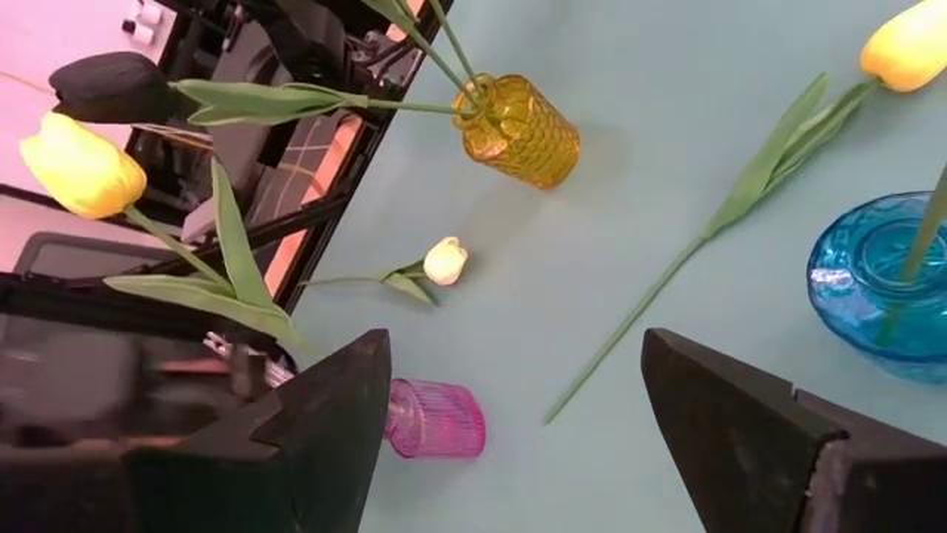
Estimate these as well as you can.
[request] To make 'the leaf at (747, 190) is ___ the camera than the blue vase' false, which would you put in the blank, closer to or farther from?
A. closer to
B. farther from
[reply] A
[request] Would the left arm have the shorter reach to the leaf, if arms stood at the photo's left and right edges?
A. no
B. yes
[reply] A
